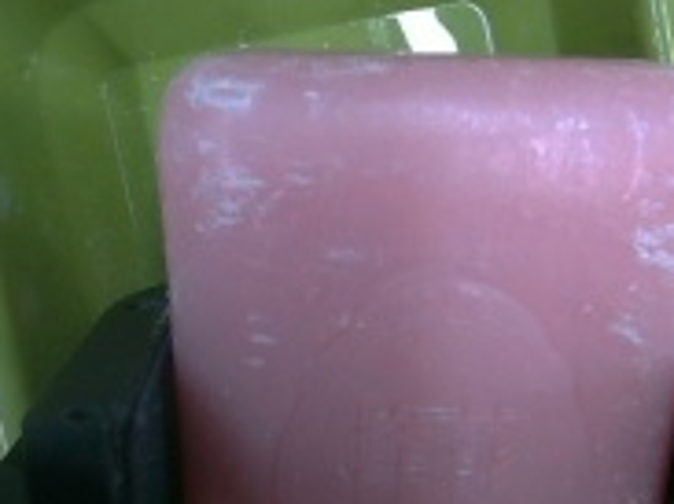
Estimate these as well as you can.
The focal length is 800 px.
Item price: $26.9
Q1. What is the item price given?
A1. The item price is $26.9.

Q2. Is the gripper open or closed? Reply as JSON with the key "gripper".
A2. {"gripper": "open"}

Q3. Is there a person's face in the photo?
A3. No, there isn't.

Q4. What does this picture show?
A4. It shows a close-up of a pink, rounded-corner block that looks like a bar of soap, with a dark gripper part beside it and a green surface behind.

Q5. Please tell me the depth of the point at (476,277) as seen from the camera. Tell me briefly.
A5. 0.064m.

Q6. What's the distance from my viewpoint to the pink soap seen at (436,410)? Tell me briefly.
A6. About 0.066m from the camera.

